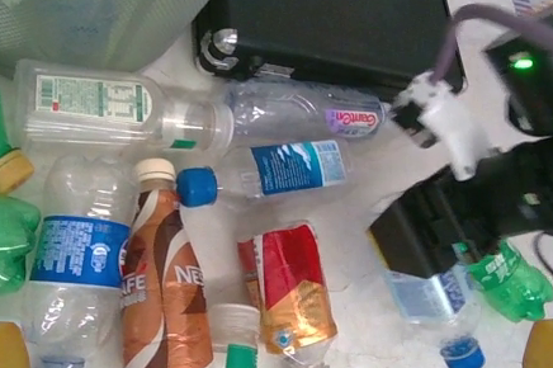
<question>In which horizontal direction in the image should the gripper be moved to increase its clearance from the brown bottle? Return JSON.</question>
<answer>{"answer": "right"}</answer>
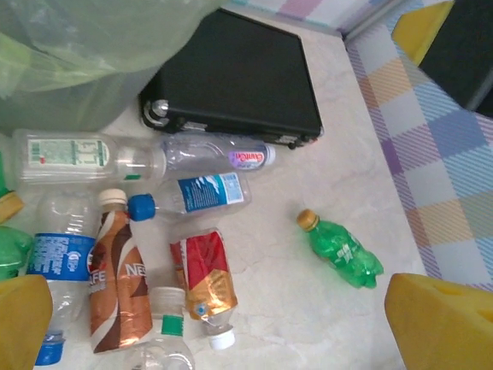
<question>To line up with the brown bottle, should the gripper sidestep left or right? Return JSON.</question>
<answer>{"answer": "left"}</answer>
